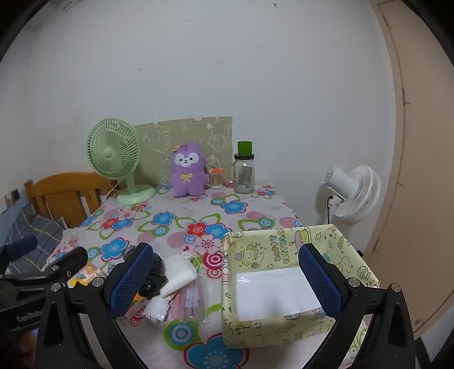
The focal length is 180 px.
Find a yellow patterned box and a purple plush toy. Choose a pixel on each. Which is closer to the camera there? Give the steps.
Yellow patterned box: pixel (265, 249), depth: about 27.0 cm
Purple plush toy: pixel (189, 178), depth: about 61.9 cm
Compare the depths: 27.0 < 61.9
Answer: yellow patterned box
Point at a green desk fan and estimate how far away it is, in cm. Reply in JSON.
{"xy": [112, 142], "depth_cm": 45.7}
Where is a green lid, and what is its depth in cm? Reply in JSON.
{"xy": [245, 146], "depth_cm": 58.6}
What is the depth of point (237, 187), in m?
0.648
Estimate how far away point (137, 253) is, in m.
0.086
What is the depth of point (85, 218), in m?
0.782
